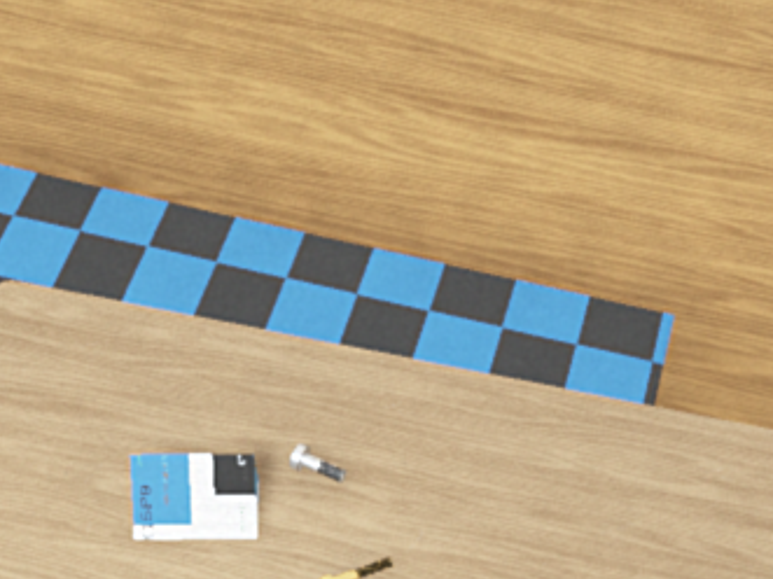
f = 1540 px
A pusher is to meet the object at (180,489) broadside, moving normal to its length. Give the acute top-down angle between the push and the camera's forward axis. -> 0 deg.
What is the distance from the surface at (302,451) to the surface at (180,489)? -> 8.8cm.
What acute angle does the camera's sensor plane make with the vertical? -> 55 deg.
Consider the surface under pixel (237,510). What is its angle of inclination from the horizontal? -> 48 deg.
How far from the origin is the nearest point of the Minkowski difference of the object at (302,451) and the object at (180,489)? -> 2.4cm.
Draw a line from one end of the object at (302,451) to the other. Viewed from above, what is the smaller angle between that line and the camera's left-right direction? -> 27 deg.
